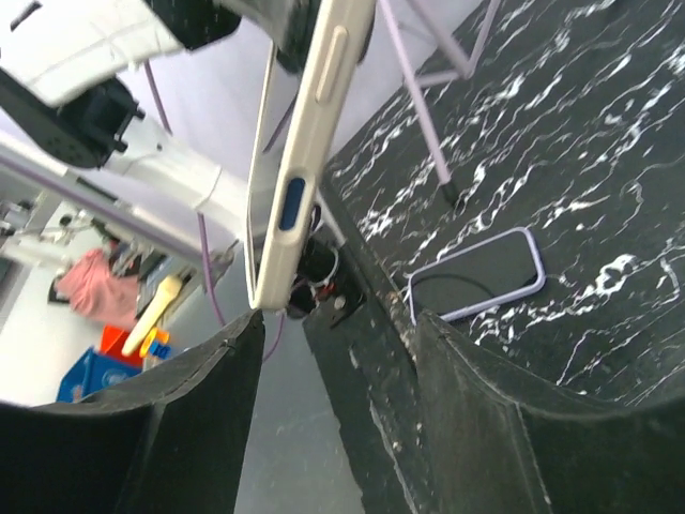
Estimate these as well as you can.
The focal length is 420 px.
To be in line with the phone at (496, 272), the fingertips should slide 16.5 cm to the right.
